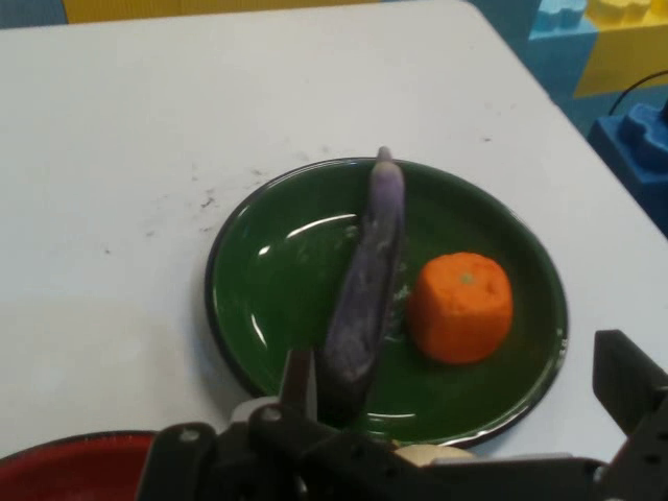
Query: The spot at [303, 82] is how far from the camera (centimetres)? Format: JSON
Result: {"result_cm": 57.3}
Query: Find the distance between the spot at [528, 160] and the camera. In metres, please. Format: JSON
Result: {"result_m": 0.531}
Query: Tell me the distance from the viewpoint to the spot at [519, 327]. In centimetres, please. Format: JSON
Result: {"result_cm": 40.6}
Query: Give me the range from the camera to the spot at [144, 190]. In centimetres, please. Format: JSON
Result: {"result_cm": 46.7}
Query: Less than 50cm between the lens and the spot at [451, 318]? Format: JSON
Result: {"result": true}
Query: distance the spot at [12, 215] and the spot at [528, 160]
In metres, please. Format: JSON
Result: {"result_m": 0.399}
